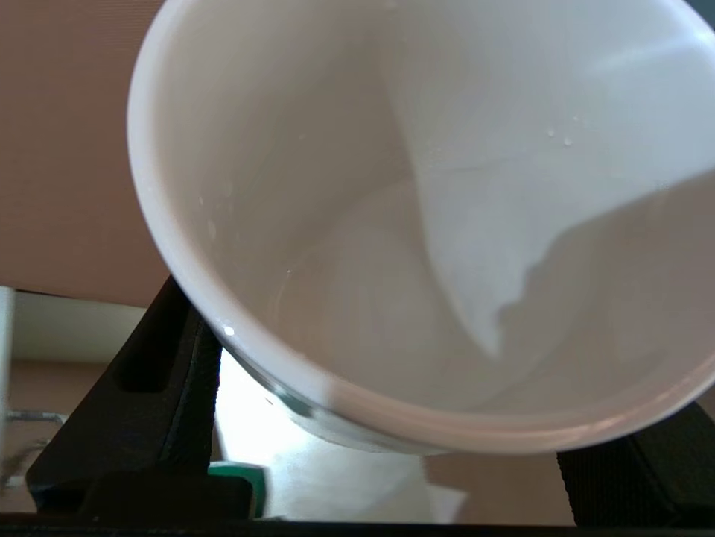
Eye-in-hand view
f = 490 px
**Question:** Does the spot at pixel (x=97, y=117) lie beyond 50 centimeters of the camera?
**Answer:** no

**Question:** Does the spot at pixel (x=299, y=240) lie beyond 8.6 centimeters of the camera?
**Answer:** yes

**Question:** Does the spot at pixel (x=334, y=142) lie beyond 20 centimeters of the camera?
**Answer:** no

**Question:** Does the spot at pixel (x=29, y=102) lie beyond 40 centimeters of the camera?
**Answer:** no

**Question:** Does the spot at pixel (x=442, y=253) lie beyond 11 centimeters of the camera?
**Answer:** yes

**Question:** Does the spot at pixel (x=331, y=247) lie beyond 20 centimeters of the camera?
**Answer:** no

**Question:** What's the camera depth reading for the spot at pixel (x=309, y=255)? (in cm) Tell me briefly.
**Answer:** Roughly 14.8 centimeters from the viewpoint.

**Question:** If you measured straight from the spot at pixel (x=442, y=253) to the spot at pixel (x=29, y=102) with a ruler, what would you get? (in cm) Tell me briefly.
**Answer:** Around 25.7 centimeters.

